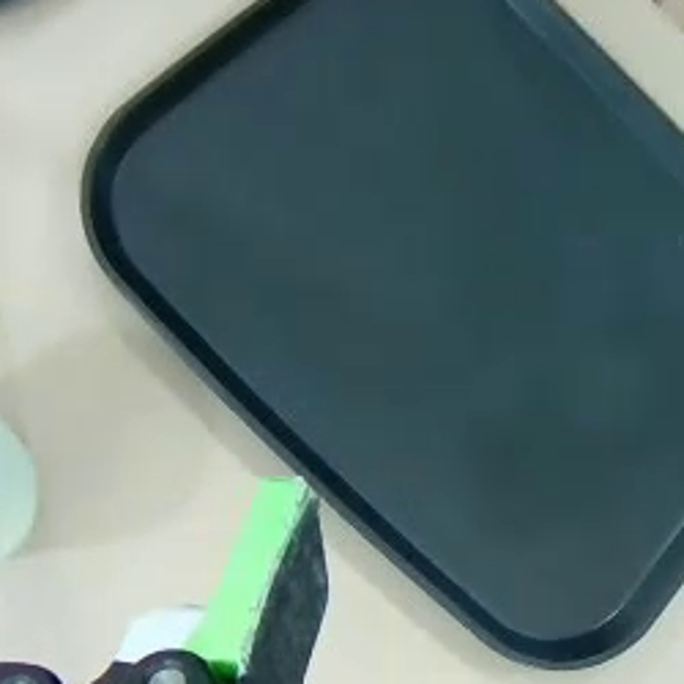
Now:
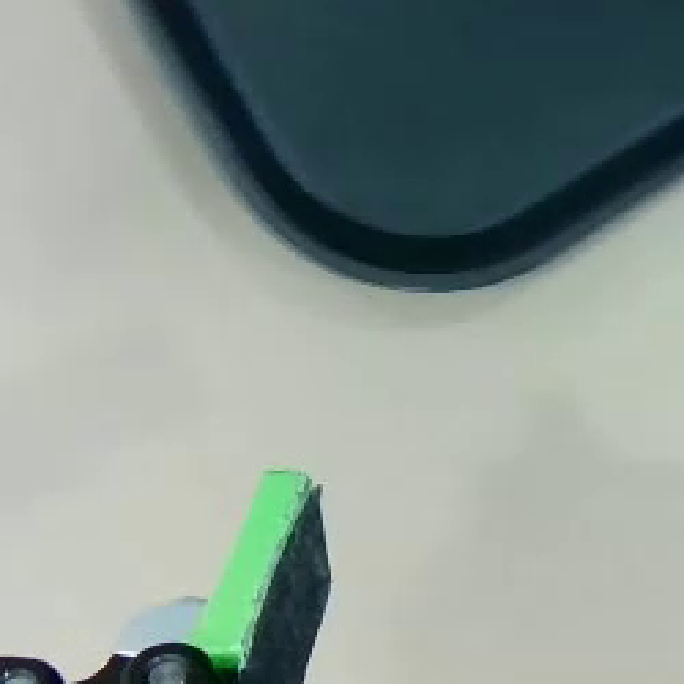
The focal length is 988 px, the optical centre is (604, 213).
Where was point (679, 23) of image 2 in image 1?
[672, 477]
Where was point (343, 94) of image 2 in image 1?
[519, 578]
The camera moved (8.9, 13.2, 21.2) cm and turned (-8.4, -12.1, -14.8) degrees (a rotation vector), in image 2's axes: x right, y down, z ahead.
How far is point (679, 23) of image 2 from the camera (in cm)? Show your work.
Match in image 1: (672, 477)
Lens distortion: small
Without the rotation = (672, 477) rotated by (8.4, 12.1, 14.8) degrees = (828, 369)
Parallax in y = 369 - 23 = 346 px
Pixels from centre = 369 - 213 = 156 px
Depth = (focal length * move down - pixels from centre * move ahead) / parallax = (988 * 13.2 - 156 * 21.2) / 346 = (13041.6 - 3307.2) / 346 = 9734.4 / 346 = 28.1 cm
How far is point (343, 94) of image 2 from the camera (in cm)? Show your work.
Match in image 1: (519, 578)
Lens distortion: too large to triangulate
Estimated depth: about 24.9 cm
